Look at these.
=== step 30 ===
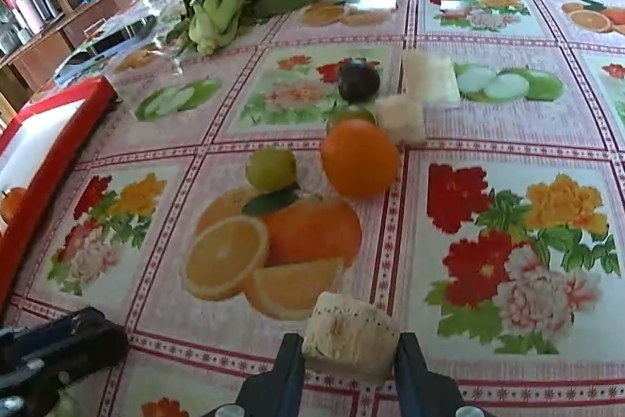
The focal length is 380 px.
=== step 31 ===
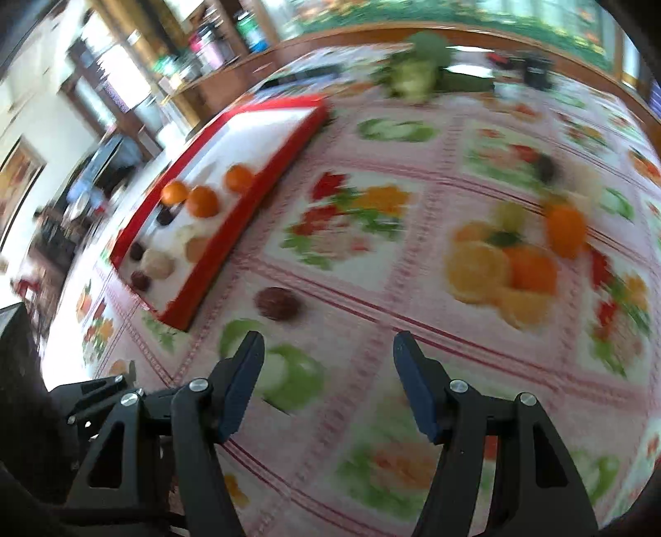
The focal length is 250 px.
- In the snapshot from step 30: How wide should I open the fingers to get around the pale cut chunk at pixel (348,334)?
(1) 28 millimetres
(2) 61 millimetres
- (1) 28 millimetres
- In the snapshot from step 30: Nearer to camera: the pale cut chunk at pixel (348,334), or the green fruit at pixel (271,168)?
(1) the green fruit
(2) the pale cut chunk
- (2) the pale cut chunk
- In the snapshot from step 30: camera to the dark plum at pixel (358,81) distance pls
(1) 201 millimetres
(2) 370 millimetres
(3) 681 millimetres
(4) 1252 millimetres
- (1) 201 millimetres
